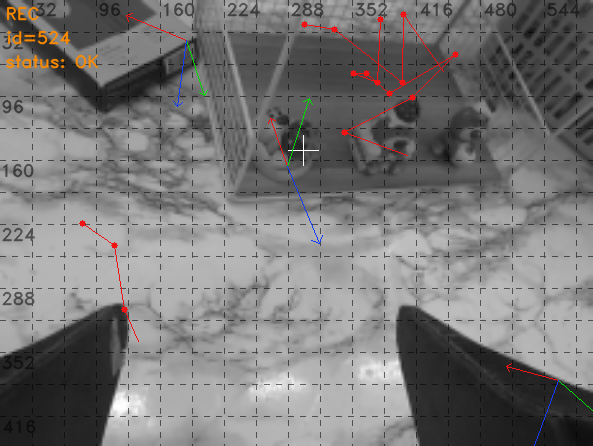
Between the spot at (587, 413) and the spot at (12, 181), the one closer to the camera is the spot at (587, 413).
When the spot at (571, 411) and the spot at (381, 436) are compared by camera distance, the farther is the spot at (381, 436).
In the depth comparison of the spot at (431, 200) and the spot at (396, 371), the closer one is the spot at (396, 371).
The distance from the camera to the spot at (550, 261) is 50 centimetres.
